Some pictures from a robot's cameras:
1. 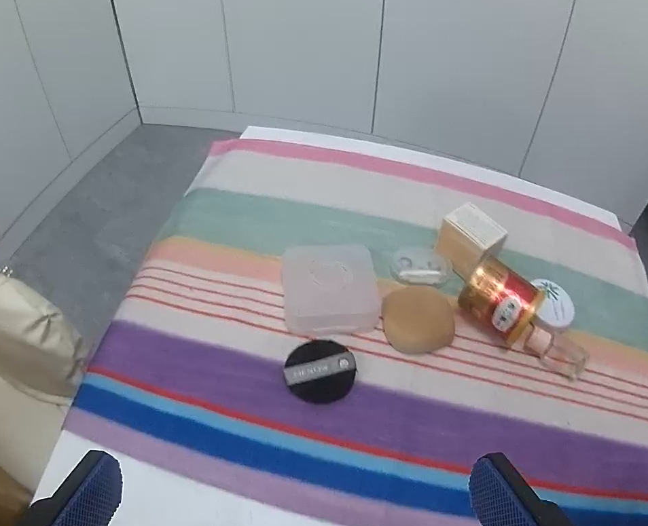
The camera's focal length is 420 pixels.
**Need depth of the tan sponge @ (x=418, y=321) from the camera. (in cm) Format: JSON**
{"answer_cm": 33.8}

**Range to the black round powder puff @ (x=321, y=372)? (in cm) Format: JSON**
{"answer_cm": 30.3}

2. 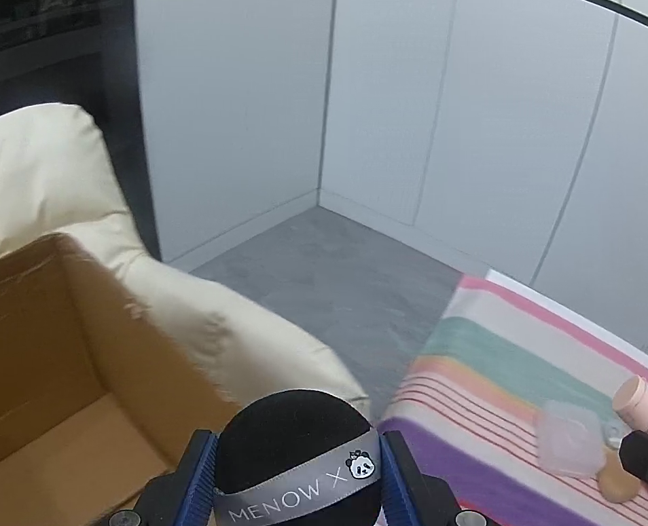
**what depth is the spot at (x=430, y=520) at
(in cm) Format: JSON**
{"answer_cm": 7.0}

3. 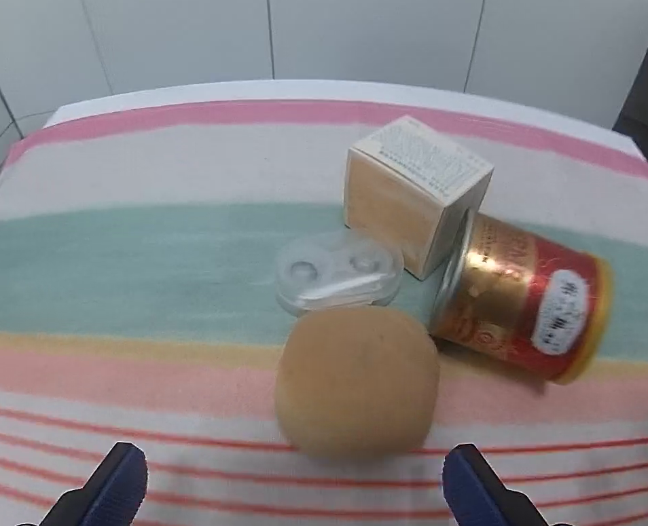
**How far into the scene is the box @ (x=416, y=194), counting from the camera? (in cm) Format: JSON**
{"answer_cm": 16.1}

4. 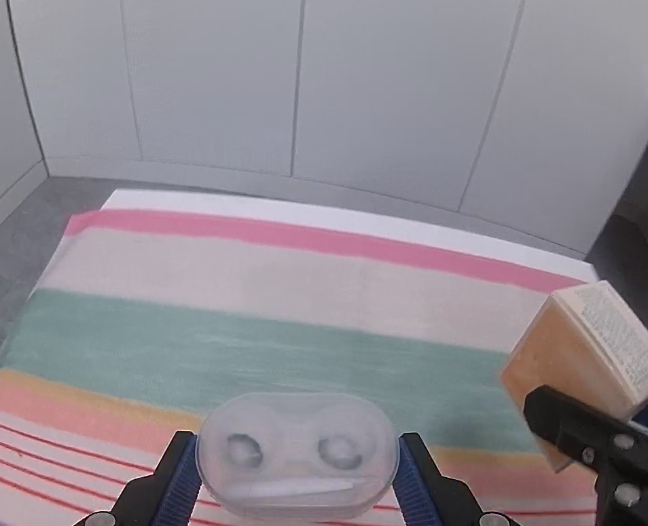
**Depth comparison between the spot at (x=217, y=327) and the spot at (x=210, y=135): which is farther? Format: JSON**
{"answer": "spot at (x=210, y=135)"}

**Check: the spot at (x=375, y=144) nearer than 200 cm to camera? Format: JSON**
{"answer": true}

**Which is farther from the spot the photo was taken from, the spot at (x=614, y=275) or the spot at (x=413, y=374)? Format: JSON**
{"answer": "spot at (x=614, y=275)"}

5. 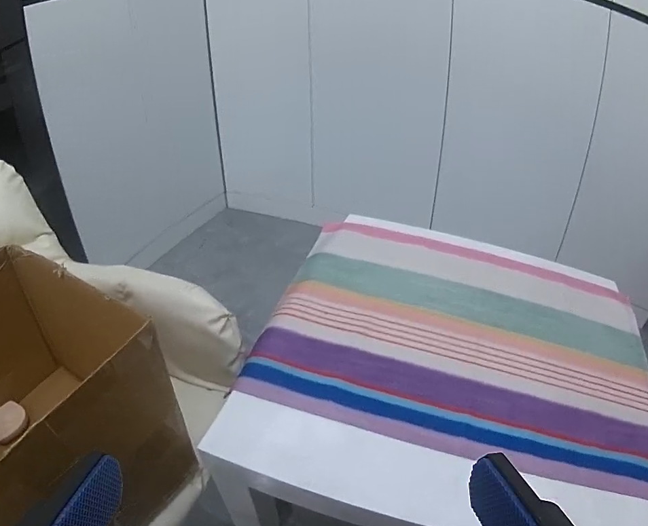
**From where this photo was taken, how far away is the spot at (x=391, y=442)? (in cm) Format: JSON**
{"answer_cm": 39.7}

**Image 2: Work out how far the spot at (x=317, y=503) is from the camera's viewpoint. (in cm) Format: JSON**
{"answer_cm": 9.1}

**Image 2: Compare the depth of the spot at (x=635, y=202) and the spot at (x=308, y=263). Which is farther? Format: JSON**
{"answer": "spot at (x=308, y=263)"}

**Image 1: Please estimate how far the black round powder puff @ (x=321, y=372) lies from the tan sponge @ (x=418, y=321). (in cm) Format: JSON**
{"answer_cm": 9.4}

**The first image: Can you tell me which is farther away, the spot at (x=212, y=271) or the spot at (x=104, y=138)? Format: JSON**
{"answer": "spot at (x=104, y=138)"}

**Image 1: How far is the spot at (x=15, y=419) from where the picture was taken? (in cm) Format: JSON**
{"answer_cm": 31.6}

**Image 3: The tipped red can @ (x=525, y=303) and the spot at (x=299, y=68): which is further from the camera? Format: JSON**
{"answer": "spot at (x=299, y=68)"}

